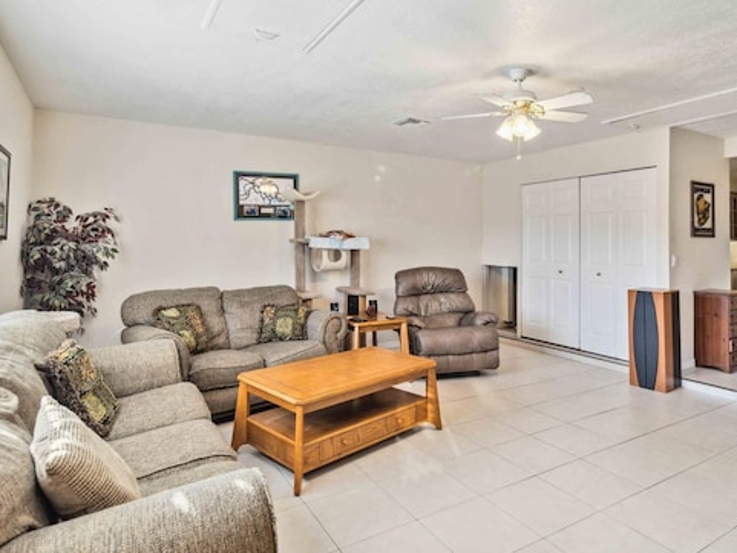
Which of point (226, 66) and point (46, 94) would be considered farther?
point (46, 94)

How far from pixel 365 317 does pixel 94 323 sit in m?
2.44

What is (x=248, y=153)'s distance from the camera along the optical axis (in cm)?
499

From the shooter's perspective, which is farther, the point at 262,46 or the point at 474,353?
the point at 474,353

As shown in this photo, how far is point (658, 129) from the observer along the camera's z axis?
4.47 m

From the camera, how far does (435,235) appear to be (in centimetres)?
633

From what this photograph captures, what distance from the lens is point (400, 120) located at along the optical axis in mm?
4304

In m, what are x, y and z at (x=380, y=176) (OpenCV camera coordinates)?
(0.16, -1.23, 5.81)

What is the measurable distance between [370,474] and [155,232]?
3.11 meters

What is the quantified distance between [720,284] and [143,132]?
6.10 m

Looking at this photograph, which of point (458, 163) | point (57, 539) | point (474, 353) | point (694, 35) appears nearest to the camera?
point (57, 539)

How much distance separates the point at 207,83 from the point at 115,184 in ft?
5.31

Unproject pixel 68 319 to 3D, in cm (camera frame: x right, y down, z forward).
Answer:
(-201, 28, 331)

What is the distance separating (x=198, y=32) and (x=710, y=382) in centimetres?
492

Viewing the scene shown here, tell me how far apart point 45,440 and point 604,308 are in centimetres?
512

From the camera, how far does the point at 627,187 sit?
480 centimetres

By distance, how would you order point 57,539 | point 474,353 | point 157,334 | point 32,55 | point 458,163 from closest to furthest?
point 57,539 < point 32,55 < point 157,334 < point 474,353 < point 458,163

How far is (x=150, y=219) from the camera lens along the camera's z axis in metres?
4.55

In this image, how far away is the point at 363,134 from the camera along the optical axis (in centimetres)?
487

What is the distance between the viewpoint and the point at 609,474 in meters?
2.69

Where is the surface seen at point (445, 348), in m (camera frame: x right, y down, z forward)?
(0.76, 0.70, 4.62)

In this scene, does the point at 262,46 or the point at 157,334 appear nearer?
the point at 262,46

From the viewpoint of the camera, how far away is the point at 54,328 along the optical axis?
2650mm
